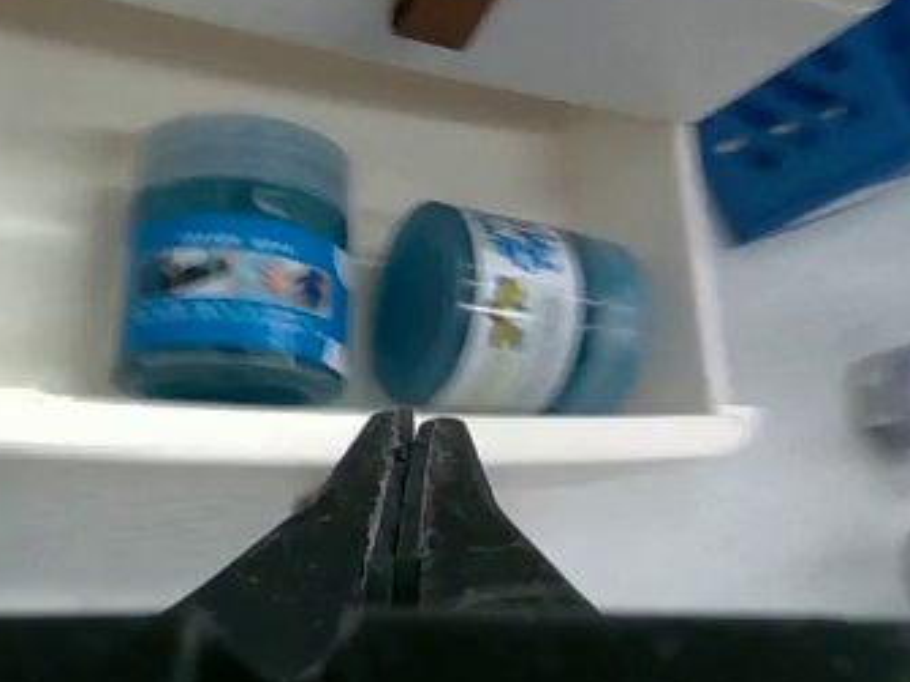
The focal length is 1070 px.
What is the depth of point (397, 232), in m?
0.347
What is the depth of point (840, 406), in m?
0.602
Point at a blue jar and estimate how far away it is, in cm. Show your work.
Location: (240, 281)
Opposite edges: (132, 253), (346, 264)
Apparent size = √((346 - 132)² + (264 - 253)²) = 214 px
Real size ≈ 5.9 cm
Depth = focal length · real size / apparent size = 1070 · 5.9 / 214 = 29.5 cm
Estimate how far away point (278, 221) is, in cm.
29.5
